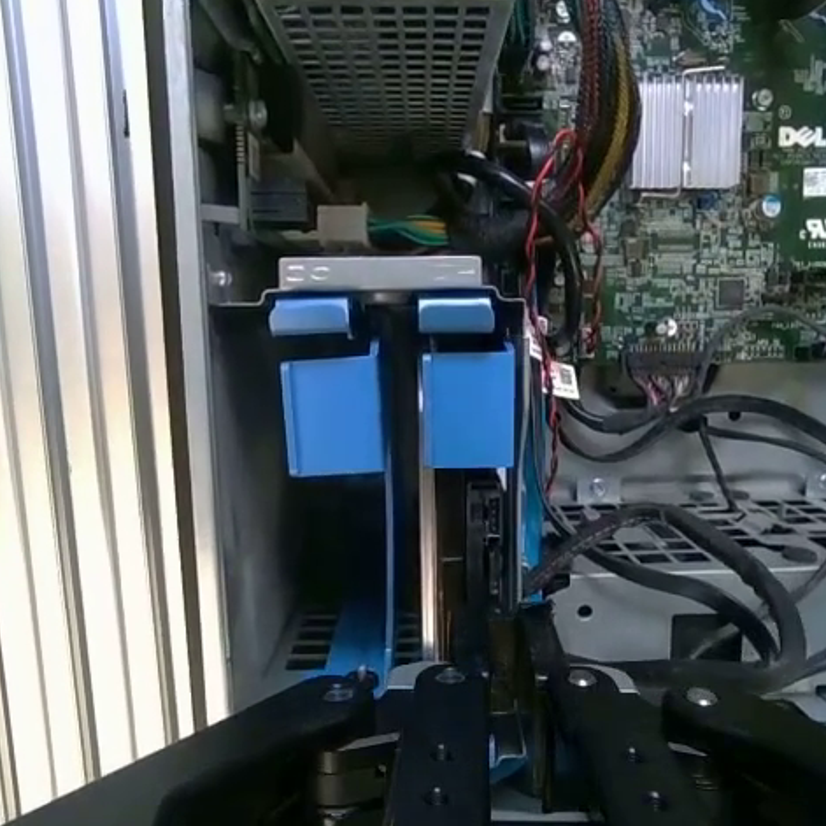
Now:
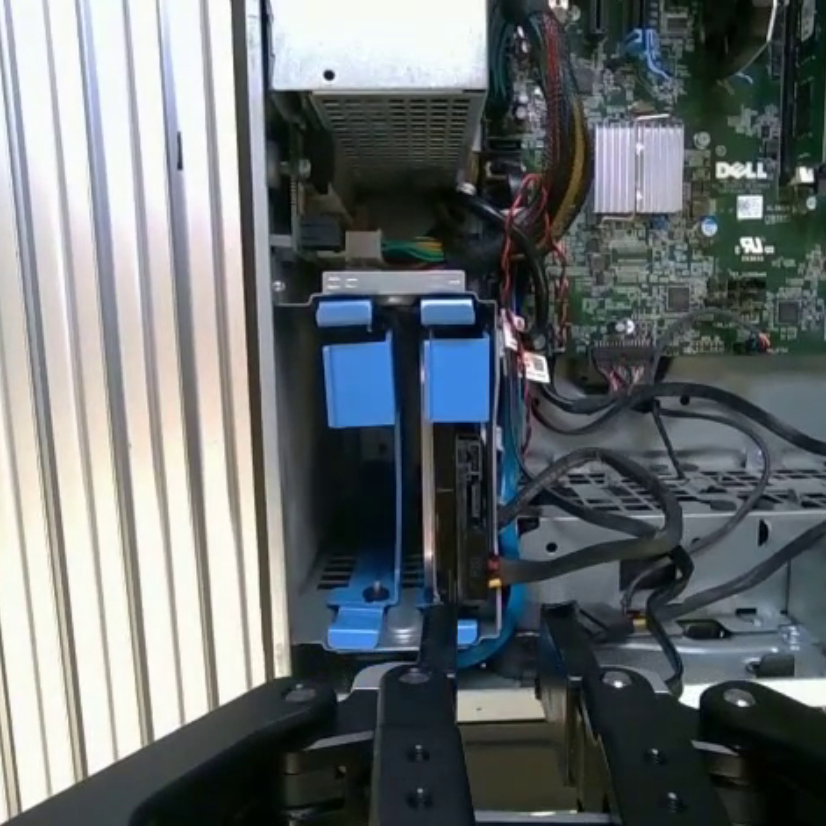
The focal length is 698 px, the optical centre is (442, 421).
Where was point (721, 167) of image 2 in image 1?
[785, 133]
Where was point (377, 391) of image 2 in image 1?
[358, 424]
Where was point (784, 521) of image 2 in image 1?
out of view
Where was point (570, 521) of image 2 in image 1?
[609, 578]
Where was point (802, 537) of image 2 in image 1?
out of view
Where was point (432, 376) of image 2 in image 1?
[434, 403]
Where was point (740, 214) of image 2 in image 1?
[807, 191]
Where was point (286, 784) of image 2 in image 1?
on the gripper
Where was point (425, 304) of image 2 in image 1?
[424, 304]
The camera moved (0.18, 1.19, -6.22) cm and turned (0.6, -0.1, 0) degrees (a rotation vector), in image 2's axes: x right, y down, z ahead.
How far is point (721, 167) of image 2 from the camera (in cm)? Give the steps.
Same point in image 1: (785, 133)
Lens distortion: small
With the camera's turn undone = (785, 133) rotated by (-0.6, 0.1, 0) degrees = (785, 141)
Disparity in x = 785 − 721 = 64 px
Pixels from centre = 785 − 442 = 343 px
Depth = (focal length × move right − pixels from centre × move ahead) ÷ disparity = (698 × 0.18 − 343 × (-6.22)) ÷ 64 = (125.64 − (-2133.46)) ÷ 64 = 2259.1 ÷ 64 = 35.3 cm
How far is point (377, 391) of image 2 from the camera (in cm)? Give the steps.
Same point in image 1: (358, 424)
Lens distortion: small
With the camera's turn undone = (358, 424) rotated by (-0.6, 0.1, 0) degrees = (359, 431)
Disparity in y = 431 − 391 = 40 px
Pixels from centre = 431 − 421 = 10 px
Depth = (focal length × move down − pixels from centre × move ahead) ÷ disparity = (698 × 1.19 − 10 × (-6.22)) ÷ 40 = (830.62 − (-62.2)) ÷ 40 = 892.82 ÷ 40 = 22.3 cm
